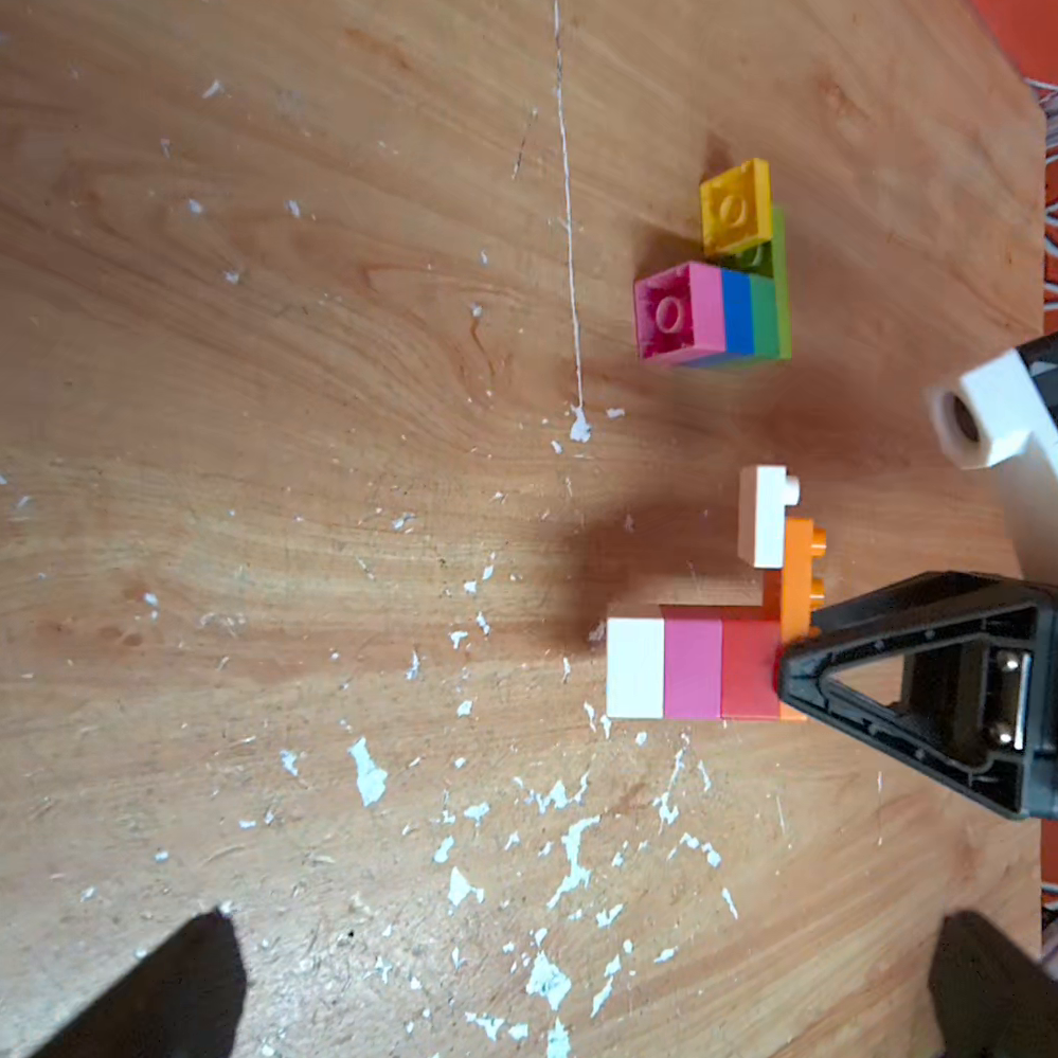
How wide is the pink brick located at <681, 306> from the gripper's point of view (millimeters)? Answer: 38 mm
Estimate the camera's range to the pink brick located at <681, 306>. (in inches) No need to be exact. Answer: 11 in
